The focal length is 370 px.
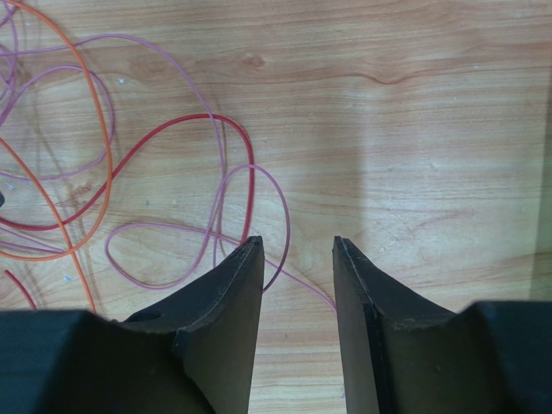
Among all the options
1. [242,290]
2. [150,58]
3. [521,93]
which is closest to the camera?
[242,290]

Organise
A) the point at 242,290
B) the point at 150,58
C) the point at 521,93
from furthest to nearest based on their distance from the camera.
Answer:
the point at 150,58, the point at 521,93, the point at 242,290

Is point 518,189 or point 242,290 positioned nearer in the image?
point 242,290

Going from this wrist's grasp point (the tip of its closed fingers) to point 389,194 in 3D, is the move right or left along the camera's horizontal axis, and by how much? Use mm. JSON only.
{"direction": "right", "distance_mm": 44}

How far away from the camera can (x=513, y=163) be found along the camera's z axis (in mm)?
158

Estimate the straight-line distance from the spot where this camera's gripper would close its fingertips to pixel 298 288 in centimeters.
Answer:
4.3

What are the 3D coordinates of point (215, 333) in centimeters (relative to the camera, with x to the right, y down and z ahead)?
(-1.2, 2.5, 7.4)

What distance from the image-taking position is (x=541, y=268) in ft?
0.542

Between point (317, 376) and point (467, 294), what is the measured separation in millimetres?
86

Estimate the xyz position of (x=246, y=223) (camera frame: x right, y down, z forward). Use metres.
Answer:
(-0.014, 0.008, 0.182)

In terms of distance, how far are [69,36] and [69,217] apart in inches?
3.45

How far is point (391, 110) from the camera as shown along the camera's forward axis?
16.2 cm

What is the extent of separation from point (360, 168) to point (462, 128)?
0.048 metres

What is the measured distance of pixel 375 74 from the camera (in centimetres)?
16.1

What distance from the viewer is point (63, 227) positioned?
196 mm

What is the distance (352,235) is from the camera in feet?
0.577

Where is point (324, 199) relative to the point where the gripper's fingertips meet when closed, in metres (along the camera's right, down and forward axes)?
(0.014, -0.020, 0.025)

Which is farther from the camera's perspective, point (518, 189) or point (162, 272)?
point (162, 272)

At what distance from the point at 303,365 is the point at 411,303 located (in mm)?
129

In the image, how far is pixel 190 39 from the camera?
17.0 centimetres

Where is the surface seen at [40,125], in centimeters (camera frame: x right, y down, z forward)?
(-11.6, -4.0, 18.9)

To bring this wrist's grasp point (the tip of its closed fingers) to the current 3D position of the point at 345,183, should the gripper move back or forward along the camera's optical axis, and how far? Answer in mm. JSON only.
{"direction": "forward", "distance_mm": 22}

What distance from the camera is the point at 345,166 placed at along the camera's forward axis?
170mm

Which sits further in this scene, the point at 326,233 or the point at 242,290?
the point at 326,233

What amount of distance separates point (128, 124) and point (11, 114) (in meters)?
0.061

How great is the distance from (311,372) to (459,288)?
86mm

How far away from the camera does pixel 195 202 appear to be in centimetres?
18.4
